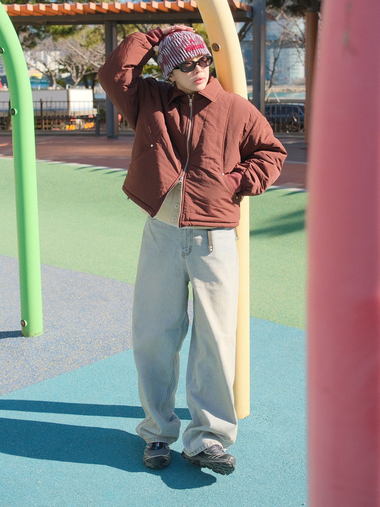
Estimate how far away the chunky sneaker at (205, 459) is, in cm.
287.2
